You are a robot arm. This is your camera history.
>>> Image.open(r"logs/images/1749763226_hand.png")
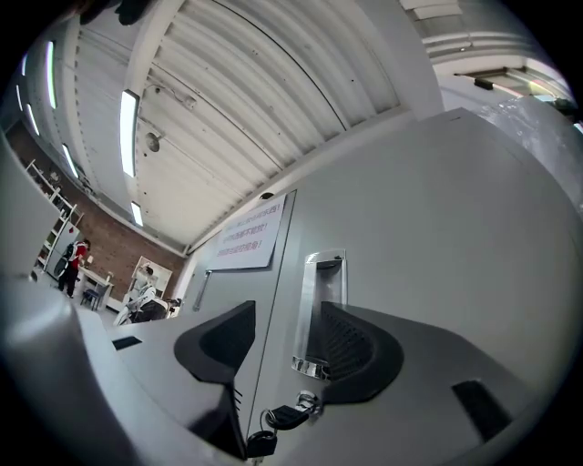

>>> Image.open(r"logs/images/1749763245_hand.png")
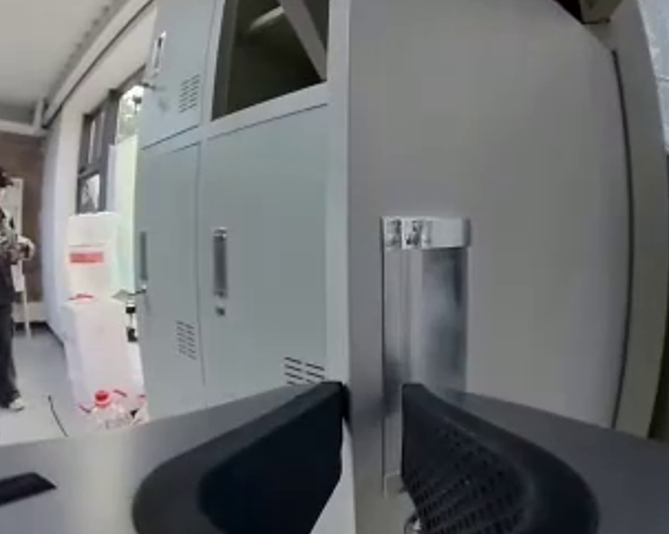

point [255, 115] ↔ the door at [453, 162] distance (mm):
407
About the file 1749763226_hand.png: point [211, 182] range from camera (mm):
1632
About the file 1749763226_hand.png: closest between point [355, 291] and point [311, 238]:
point [355, 291]
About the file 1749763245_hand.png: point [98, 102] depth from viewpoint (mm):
2940
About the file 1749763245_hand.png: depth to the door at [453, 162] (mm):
116
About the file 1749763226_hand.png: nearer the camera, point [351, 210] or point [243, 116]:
point [351, 210]
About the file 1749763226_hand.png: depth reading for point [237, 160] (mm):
1343
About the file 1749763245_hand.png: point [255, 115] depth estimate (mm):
447
